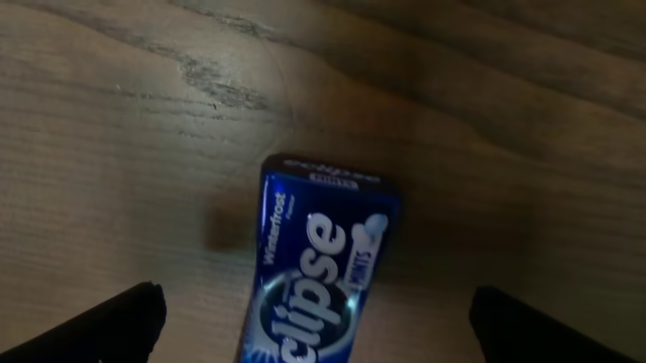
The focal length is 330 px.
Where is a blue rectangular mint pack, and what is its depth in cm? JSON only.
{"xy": [318, 272], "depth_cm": 9.4}
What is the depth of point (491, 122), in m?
0.104
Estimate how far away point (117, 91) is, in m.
0.105
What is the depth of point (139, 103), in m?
0.106
